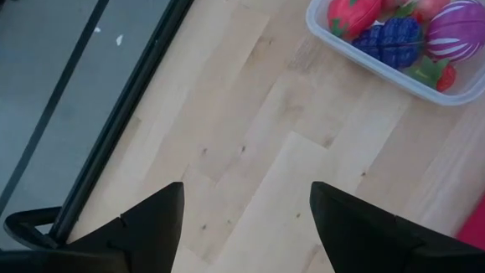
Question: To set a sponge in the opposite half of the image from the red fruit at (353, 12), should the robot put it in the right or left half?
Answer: left

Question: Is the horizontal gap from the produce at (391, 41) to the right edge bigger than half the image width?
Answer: no

